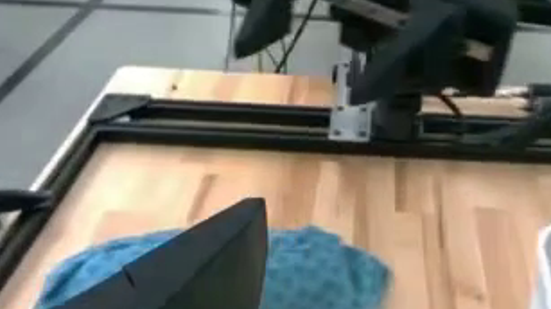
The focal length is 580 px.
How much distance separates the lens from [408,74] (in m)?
0.317

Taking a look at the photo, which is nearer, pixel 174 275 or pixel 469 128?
pixel 174 275

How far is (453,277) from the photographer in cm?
55.2

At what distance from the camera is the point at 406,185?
25.96 inches

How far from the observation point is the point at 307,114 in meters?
0.752

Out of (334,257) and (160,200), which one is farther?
(160,200)

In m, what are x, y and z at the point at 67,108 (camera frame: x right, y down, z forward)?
(-0.807, -0.186, 2.450)

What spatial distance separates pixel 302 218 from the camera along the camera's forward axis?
630 millimetres

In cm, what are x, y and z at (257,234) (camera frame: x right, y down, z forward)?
(-0.3, 1.3, 10.0)

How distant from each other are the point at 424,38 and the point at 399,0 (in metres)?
0.044

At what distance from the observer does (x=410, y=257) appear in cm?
57.4

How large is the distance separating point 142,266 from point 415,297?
494mm

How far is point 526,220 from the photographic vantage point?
601mm

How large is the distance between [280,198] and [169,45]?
7.525ft

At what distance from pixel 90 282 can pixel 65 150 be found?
0.927 ft

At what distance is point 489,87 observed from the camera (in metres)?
0.330

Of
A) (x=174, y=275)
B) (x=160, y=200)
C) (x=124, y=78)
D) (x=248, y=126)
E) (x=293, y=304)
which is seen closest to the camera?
(x=174, y=275)

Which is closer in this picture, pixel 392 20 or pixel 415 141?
pixel 392 20

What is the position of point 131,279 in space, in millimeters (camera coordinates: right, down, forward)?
(-17, 15, 77)

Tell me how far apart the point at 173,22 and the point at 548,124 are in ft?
8.506

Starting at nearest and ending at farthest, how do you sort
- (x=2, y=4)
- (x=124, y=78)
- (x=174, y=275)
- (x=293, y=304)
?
(x=174, y=275), (x=293, y=304), (x=124, y=78), (x=2, y=4)

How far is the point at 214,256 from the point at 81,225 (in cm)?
59.5

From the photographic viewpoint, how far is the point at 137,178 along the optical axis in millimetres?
699
